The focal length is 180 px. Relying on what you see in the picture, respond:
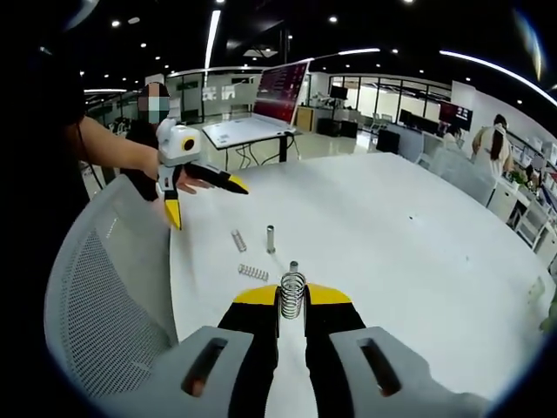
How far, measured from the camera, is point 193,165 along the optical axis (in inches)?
12.38

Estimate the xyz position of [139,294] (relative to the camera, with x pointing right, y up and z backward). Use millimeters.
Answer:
(-224, -136, -191)

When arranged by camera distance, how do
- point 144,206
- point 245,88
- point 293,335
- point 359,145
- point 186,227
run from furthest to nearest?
1. point 245,88
2. point 359,145
3. point 186,227
4. point 144,206
5. point 293,335

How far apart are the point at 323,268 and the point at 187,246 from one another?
267 mm

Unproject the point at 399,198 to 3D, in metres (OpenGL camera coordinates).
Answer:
(0.378, 0.026, -0.532)

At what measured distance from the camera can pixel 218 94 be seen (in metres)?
4.674

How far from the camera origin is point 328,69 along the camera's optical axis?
5014mm

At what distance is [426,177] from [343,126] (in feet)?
15.407

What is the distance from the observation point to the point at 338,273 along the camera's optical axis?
0.295 m

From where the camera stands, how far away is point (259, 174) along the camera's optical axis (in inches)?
24.78

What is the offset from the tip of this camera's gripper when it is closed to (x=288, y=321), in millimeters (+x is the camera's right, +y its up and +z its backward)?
(-1, -100, -97)

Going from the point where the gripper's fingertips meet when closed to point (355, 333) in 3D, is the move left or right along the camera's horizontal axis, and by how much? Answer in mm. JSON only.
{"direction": "right", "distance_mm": 22}

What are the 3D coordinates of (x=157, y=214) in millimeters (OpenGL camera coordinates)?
(-294, -20, -347)

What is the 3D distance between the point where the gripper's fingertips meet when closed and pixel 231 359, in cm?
8.6

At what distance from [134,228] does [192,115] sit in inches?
231.25

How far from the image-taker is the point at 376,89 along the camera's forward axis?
15.312ft

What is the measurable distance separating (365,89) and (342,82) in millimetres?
868

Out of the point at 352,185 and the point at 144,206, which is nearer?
the point at 144,206

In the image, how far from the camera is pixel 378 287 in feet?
0.871

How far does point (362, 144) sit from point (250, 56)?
4291 mm

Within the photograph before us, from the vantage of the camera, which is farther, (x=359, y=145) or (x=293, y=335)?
(x=359, y=145)

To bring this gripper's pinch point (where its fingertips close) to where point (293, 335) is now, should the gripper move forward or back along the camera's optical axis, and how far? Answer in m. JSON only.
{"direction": "forward", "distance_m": 0.078}

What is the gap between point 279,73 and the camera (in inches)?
22.45

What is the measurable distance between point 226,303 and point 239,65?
6.220 meters

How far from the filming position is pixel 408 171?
0.758m

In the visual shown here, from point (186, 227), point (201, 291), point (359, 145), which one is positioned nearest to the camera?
point (201, 291)

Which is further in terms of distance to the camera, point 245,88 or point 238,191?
point 245,88
